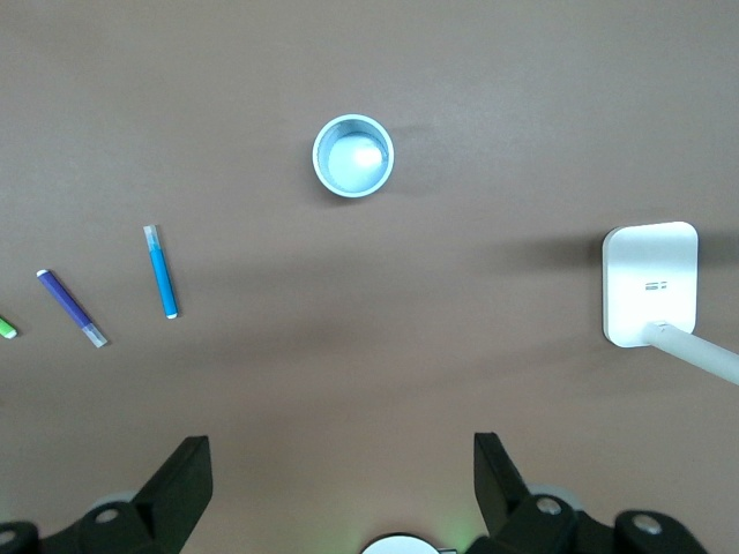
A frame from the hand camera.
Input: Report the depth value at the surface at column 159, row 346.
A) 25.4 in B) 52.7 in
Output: A
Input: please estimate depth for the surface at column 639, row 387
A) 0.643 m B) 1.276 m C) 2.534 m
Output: A
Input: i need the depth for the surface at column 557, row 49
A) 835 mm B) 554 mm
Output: B
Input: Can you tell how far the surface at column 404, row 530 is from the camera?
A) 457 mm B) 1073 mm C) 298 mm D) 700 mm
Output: D
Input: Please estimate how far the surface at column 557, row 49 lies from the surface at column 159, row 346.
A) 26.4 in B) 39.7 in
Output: A
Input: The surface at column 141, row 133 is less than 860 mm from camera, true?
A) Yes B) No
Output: A
